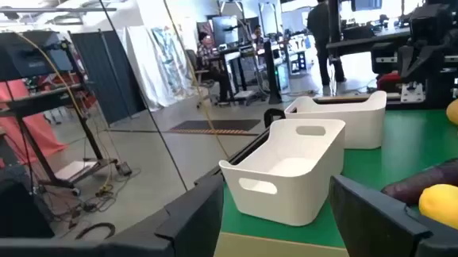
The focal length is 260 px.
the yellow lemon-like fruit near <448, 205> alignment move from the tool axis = right: 19.0 cm, down: 9.4 cm
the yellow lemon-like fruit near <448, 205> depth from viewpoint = 26.6 cm
